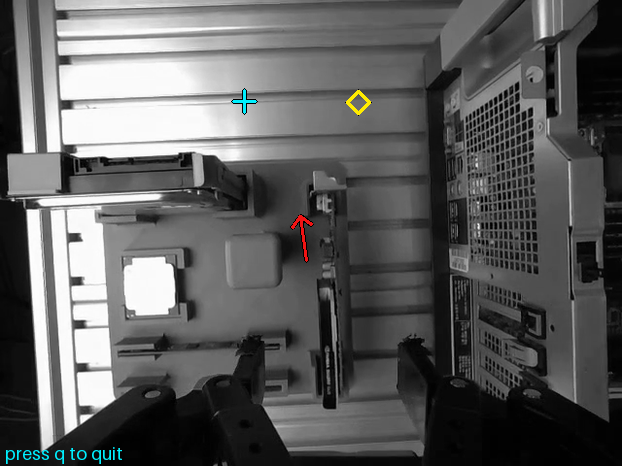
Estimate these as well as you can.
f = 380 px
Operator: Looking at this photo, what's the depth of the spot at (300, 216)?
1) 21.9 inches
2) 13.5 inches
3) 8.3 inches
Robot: 2)
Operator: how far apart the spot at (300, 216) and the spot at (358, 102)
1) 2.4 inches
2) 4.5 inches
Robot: 2)
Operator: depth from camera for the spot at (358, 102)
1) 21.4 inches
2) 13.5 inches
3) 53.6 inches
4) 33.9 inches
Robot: 2)
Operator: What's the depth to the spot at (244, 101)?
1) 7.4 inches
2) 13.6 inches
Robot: 2)
